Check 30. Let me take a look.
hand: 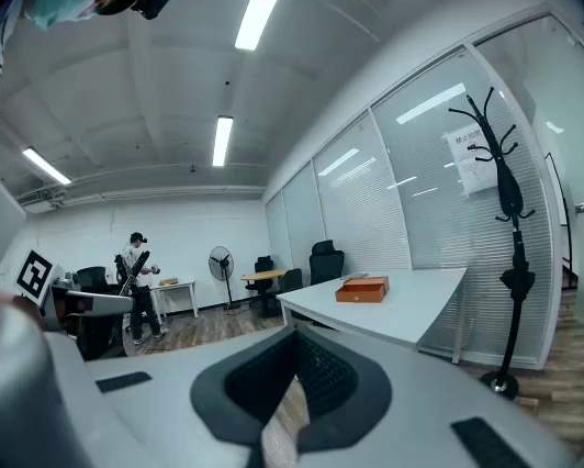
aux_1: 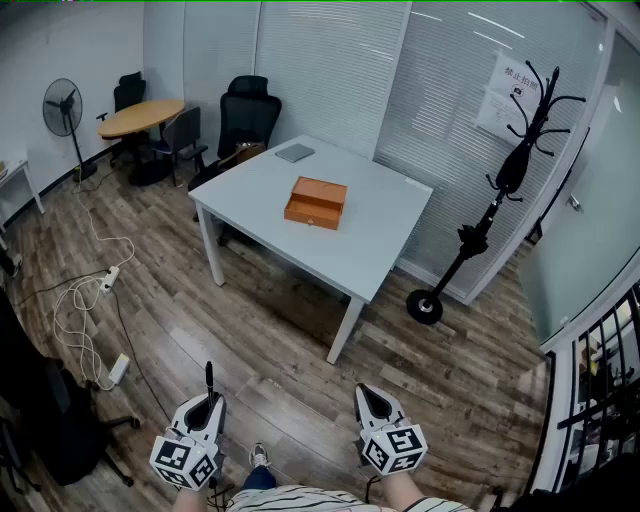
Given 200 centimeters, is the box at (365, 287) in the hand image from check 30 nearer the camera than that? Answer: yes
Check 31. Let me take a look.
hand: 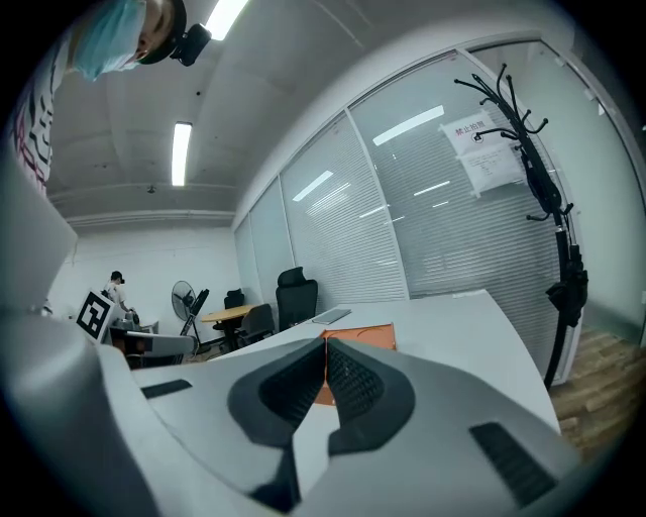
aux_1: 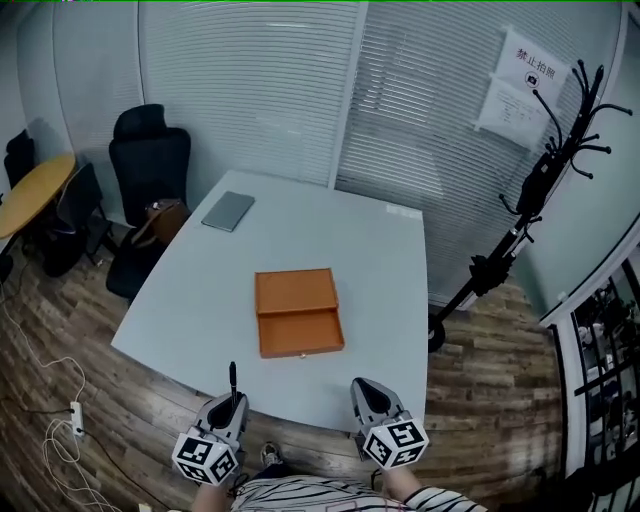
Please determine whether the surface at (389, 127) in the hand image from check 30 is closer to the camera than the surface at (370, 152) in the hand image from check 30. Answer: yes
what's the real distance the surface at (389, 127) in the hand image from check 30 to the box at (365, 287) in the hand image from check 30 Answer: The distance is about 147 centimeters.
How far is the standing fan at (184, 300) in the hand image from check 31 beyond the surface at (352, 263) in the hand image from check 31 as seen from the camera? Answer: The standing fan at (184, 300) in the hand image from check 31 is farther by 111 centimeters.
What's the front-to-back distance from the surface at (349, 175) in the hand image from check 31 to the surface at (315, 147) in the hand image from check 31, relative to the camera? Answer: 22 centimeters more distance.
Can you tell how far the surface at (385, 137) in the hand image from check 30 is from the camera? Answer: It's 134 centimeters away.
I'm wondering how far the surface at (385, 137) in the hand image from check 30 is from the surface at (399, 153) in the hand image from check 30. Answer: Somewhere around 22 centimeters.
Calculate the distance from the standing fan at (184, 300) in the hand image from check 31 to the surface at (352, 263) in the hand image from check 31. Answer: Roughly 324 centimeters in a straight line.
